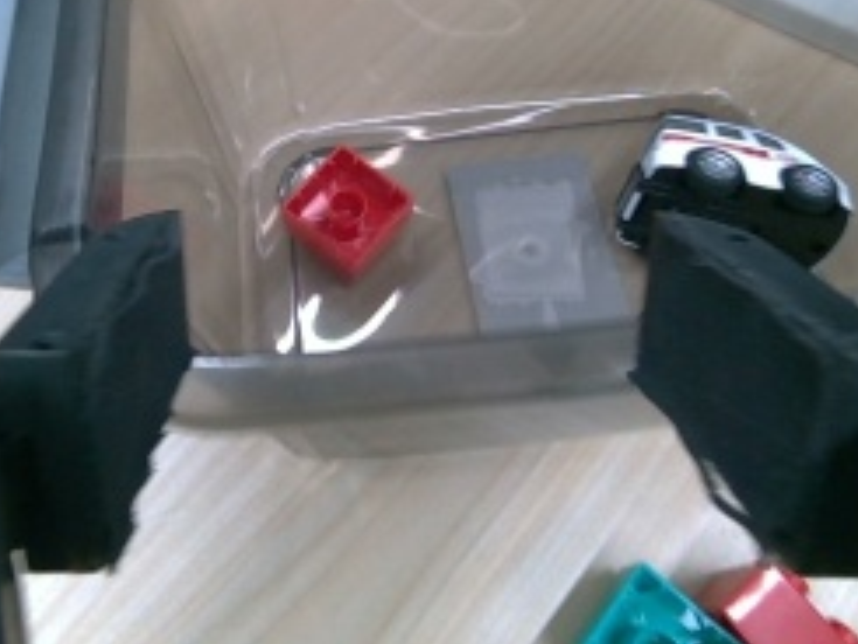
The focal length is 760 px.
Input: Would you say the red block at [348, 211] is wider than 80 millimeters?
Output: no
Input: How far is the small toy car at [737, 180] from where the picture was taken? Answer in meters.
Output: Somewhere near 0.226 meters.
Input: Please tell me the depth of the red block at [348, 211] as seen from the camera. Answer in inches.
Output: Maybe 10.1 inches.
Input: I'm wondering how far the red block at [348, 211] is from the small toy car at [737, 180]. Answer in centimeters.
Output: 12.1 centimeters or so.
